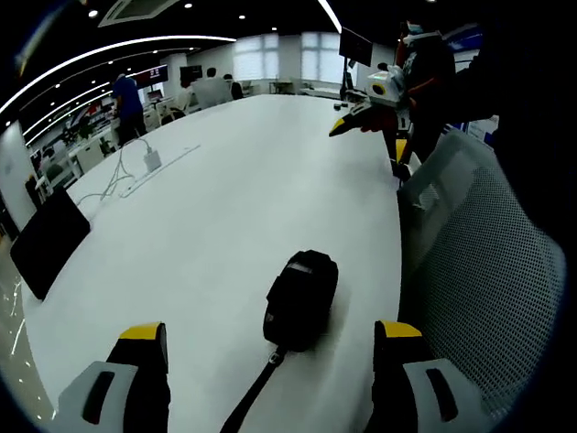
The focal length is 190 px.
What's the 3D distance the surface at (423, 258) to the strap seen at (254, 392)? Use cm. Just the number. 27.8
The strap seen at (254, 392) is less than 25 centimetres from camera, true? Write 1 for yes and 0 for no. 1
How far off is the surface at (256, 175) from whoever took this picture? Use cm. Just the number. 40.4
